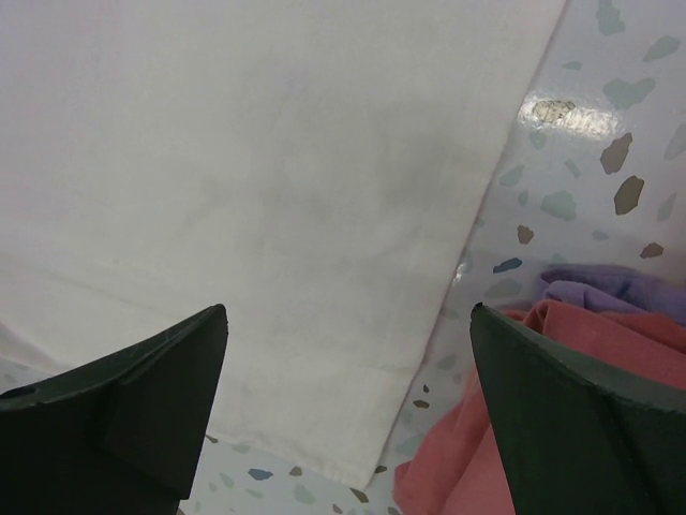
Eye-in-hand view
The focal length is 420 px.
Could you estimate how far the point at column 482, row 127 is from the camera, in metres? 0.219 metres from the camera.
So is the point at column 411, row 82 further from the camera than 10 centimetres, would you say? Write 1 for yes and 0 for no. 1
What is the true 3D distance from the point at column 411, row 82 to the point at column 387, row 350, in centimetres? They're about 15.8 centimetres apart.
